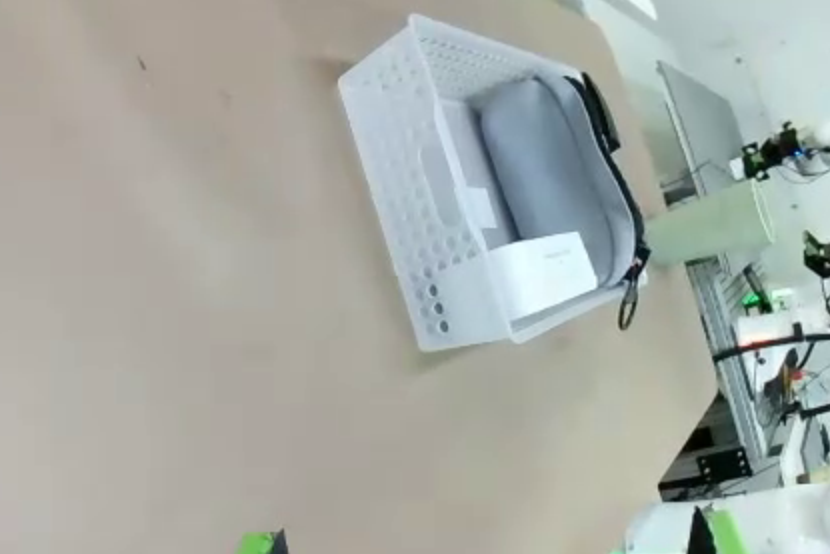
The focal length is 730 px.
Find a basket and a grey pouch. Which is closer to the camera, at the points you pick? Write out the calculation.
Basket: pixel (409, 97), depth ≈ 43.3 cm
Grey pouch: pixel (547, 127), depth ≈ 58.0 cm
Comparison: 43.3 < 58.0
Closer: basket
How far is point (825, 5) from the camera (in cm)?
228.6
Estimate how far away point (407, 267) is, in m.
0.465
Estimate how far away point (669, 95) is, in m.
1.678
